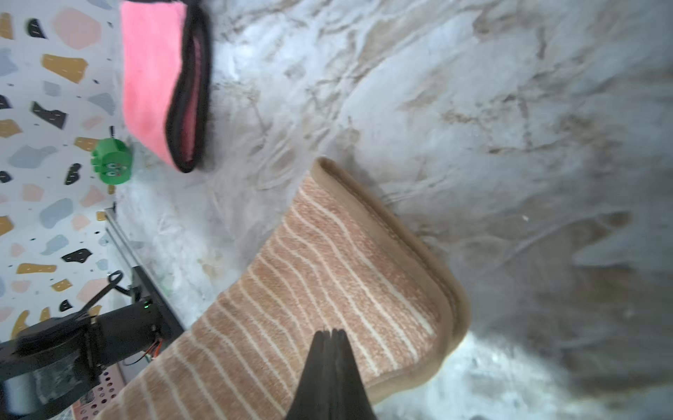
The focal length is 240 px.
Operator: Along the gripper's pointing direction, would the cloth at pixel (342,270) lie beyond a 3.2 cm advance?
A. Yes B. No
Robot: A.
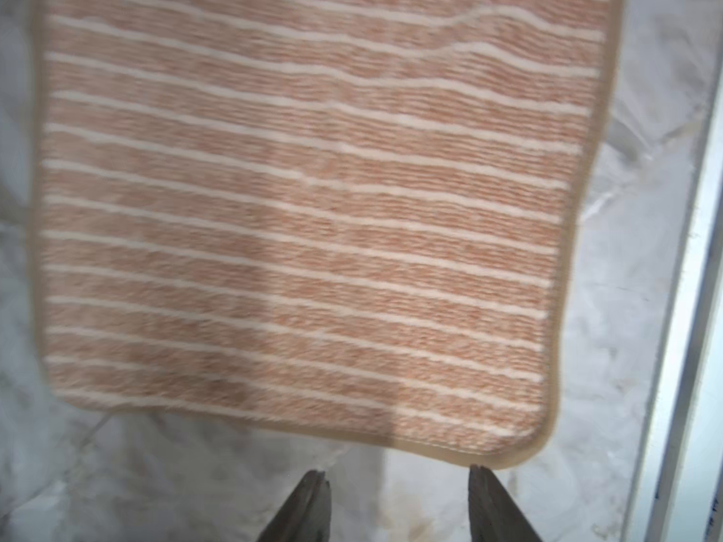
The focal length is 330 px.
Operator: Along the gripper's pointing direction, would the probably limp dishcloth at pixel (314,170) lie beyond a 5 cm advance?
A. No B. Yes
Robot: B.
